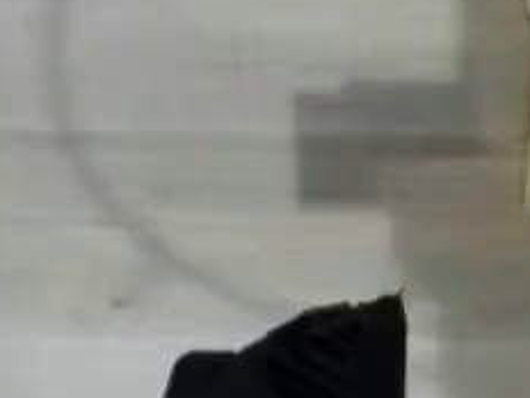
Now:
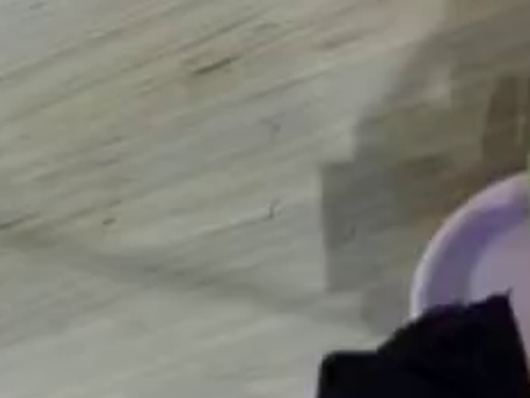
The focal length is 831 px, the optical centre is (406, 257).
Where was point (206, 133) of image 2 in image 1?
out of view
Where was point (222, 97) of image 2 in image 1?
out of view
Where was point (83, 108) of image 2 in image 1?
out of view
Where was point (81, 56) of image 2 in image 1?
out of view
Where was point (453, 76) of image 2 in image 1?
out of view
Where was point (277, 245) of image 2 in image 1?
out of view
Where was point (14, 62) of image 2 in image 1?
out of view
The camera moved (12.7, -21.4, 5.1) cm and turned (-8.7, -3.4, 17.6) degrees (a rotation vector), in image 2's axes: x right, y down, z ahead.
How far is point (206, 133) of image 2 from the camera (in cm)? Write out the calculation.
In image 1: out of view, so can't triangulate
Depth ~ 20.5 cm
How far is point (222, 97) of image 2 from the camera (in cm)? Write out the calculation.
In image 1: out of view, so can't triangulate
Depth ~ 20.1 cm
